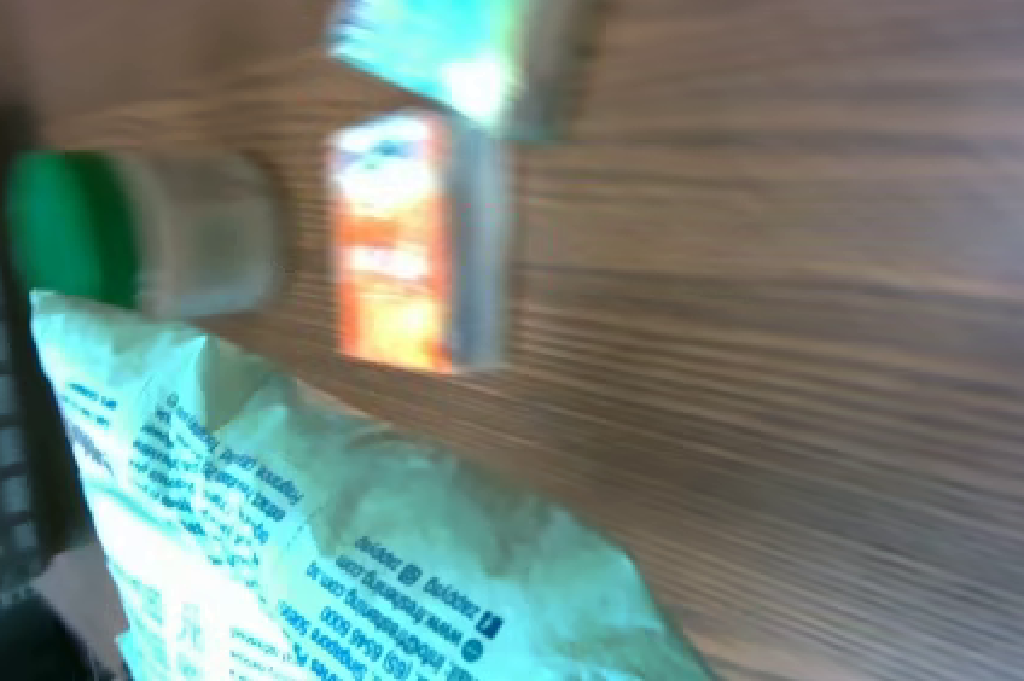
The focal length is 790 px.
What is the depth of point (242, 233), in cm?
30.5
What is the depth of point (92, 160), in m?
0.276
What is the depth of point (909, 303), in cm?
16.0
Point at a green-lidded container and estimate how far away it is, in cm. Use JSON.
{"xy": [143, 228], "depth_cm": 27.7}
